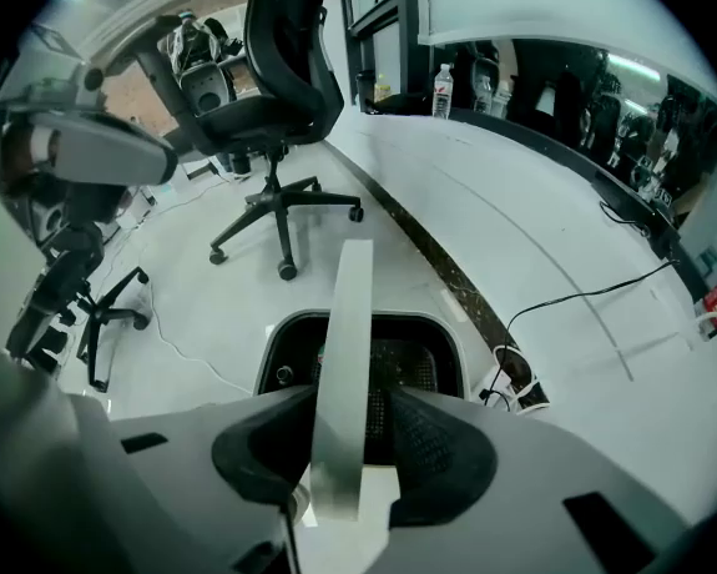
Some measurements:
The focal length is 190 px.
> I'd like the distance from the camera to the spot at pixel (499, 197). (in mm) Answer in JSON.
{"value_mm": 299}
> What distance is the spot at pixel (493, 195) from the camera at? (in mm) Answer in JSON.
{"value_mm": 311}
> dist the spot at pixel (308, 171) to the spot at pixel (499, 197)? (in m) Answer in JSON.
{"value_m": 1.345}
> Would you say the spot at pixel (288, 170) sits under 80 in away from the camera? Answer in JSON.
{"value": true}
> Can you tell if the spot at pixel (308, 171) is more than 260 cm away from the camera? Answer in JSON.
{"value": false}
